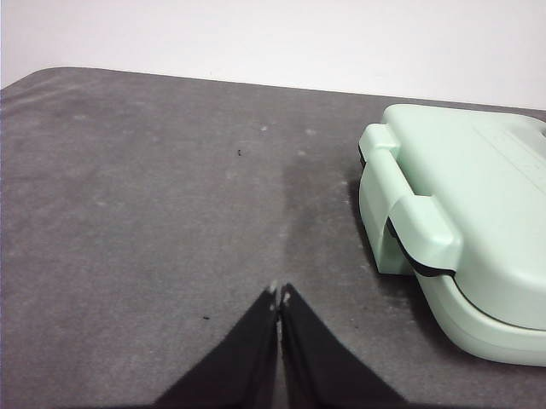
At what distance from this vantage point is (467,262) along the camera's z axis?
8.34 inches

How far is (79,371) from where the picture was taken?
8.57 inches

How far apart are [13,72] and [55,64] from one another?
3.09 inches

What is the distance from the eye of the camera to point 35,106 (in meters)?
0.52

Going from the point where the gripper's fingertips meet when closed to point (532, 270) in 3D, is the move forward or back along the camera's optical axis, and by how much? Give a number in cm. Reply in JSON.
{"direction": "forward", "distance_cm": 6.8}

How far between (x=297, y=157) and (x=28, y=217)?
0.28 m

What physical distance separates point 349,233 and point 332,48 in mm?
431

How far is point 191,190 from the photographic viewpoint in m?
0.38

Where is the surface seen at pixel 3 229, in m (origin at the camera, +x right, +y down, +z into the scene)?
(-0.219, 0.020, 0.309)

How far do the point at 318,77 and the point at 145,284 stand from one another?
527mm

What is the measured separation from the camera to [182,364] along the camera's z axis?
0.23m

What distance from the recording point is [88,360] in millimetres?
224

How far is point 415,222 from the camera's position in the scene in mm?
234

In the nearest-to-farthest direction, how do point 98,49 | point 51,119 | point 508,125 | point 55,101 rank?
point 508,125
point 51,119
point 55,101
point 98,49

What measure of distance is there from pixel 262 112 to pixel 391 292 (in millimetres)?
364

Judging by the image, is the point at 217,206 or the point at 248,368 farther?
the point at 217,206

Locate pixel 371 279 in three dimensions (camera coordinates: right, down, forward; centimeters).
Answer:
(7.1, 5.8, 30.1)

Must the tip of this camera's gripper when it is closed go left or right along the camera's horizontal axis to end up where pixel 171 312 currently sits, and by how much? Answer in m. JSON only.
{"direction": "left", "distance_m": 0.072}

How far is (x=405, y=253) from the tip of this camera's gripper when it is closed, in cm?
13.6

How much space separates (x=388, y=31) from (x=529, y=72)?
0.27m

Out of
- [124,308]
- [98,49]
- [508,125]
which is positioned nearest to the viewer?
[124,308]

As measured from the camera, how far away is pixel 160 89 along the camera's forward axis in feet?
2.02

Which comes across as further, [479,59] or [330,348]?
[479,59]

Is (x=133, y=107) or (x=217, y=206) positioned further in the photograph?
(x=133, y=107)

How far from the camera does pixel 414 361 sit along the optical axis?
0.24 m

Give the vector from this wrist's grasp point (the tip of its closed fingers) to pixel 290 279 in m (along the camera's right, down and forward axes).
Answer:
(0.007, 0.027, 0.169)

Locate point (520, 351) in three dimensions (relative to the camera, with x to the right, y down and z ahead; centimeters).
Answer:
(12.9, 7.8, 20.7)
